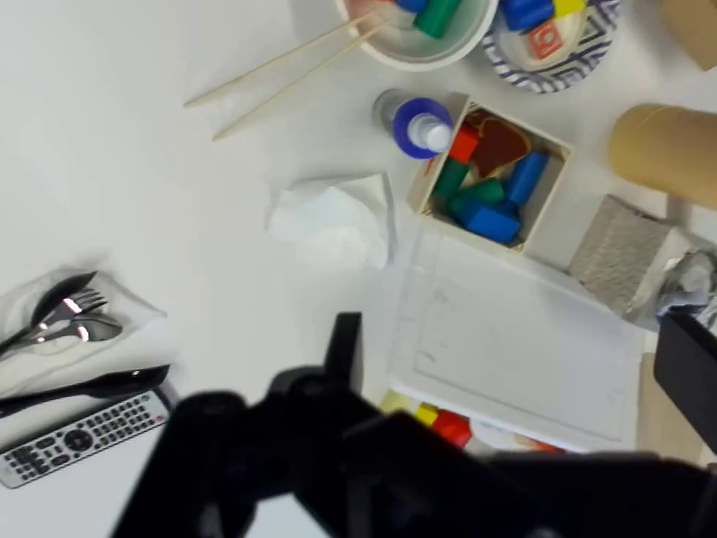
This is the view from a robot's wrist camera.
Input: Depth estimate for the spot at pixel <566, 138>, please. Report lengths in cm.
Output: 61.5cm
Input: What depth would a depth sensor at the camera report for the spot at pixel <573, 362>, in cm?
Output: 63.7cm
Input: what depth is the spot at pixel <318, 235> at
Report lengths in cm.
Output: 62.9cm
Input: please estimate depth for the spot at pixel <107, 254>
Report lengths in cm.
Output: 61.3cm
